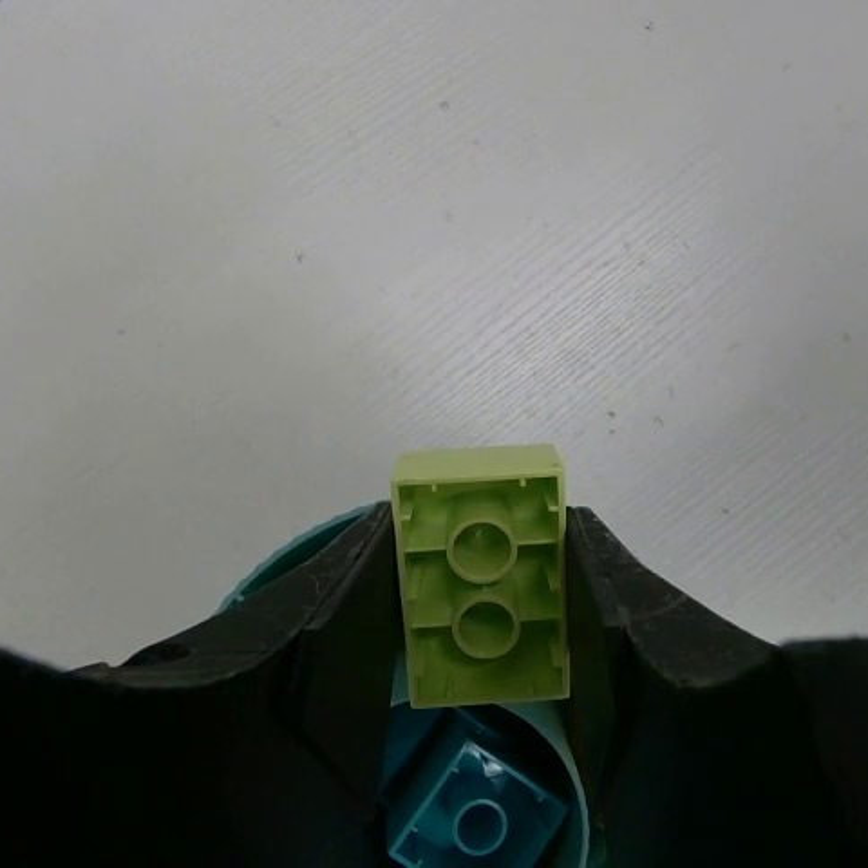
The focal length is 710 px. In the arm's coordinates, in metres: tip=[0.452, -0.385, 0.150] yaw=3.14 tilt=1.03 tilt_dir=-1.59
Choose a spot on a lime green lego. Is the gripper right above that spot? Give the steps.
Lime green lego: at (480, 575)
Spot straight below the gripper: (482, 521)
Error right in the image ≈ 0.000 m
Error up in the image ≈ -0.011 m
Image right, in the arm's axes = (cos(yaw), sin(yaw)) = (cos(3.14), sin(3.14)) = (-1.000, 0.002)
Image up, in the arm's axes = (-sin(yaw), cos(yaw)) = (-0.002, -1.000)
Move = error right · image right + error up · image up = 0.000 · (-1.000, 0.002) + (-0.011) · (-0.002, -1.000) = (0.000, 0.011) m
New position = tip + move = (0.452, -0.385) + (0.000, 0.011) = (0.452, -0.374) m
Length of the move = √(0.000² + 0.011²) = 0.011 m
Lined up (within 0.02 m)? 0.011 < 0.02, so yes
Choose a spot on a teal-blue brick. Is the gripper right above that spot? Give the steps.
Teal-blue brick: at (474, 818)
Spot straight below the gripper: (482, 521)
Error right in the image ≈ -0.002 m
Error up in the image ≈ -0.070 m
Image right, in the arm's axes = (cos(yaw), sin(yaw)) = (cos(3.14), sin(3.14)) = (-1.000, 0.002)
Image up, in the arm's axes = (-sin(yaw), cos(yaw)) = (-0.002, -1.000)
Move = error right · image right + error up · image up = -0.002 · (-1.000, 0.002) + (-0.070) · (-0.002, -1.000) = (0.002, 0.070) m
New position = tip + move = (0.452, -0.385) + (0.002, 0.070) = (0.454, -0.315) m
Length of the move = √(0.002² + 0.070²) = 0.070 m
Lined up (within 0.02 m)? 0.070 ≥ 0.02, so no
